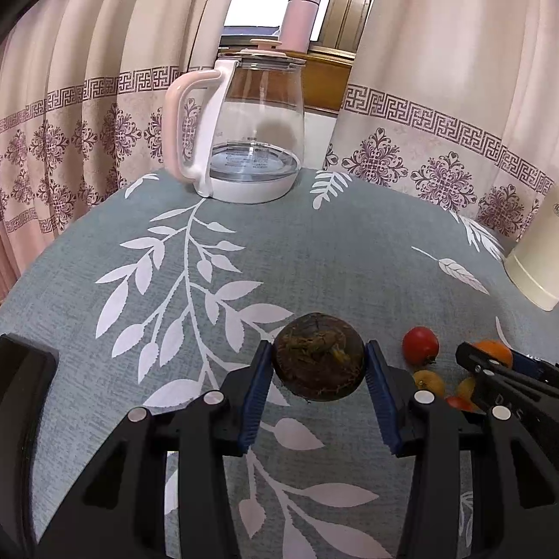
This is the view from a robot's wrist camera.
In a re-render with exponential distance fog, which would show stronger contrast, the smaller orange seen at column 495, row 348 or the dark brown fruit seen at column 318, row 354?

the dark brown fruit

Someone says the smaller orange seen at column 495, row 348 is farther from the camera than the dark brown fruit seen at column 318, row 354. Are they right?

yes

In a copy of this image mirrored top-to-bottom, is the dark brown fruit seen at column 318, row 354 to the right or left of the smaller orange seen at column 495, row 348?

left

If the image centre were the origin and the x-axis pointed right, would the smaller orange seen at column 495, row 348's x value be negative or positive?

positive

